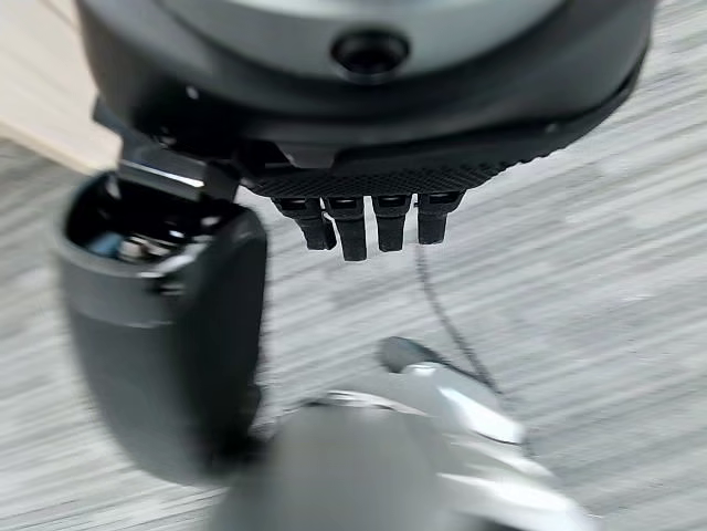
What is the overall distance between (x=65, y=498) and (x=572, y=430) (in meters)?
1.057

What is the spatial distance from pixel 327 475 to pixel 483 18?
0.119 metres

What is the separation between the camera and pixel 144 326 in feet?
0.212

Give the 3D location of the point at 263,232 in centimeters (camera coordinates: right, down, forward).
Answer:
(-2.1, -1.0, 7.6)

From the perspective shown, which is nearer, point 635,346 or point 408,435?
point 408,435

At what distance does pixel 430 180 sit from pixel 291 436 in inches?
4.09

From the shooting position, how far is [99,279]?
60mm

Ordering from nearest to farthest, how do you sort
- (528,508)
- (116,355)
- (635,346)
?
(116,355) → (528,508) → (635,346)

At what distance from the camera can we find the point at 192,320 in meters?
0.067

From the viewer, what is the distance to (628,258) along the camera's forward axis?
564 mm

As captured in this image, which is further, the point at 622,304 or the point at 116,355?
the point at 622,304

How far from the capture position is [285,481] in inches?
4.23

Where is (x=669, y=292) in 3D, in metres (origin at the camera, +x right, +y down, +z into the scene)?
(0.528, 0.027, 0.551)

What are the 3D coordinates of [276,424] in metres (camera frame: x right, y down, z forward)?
(-0.031, 0.060, 0.135)

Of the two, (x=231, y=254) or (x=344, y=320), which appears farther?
(x=344, y=320)

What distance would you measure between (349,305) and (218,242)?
1.837ft

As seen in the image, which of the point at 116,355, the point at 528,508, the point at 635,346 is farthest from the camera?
the point at 635,346

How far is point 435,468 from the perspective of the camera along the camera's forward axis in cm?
11.5

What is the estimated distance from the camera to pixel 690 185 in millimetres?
550

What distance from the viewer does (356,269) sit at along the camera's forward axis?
61.9 cm

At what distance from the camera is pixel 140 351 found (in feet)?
0.222

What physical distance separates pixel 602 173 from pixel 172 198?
0.706 m

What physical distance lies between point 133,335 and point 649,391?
744 millimetres
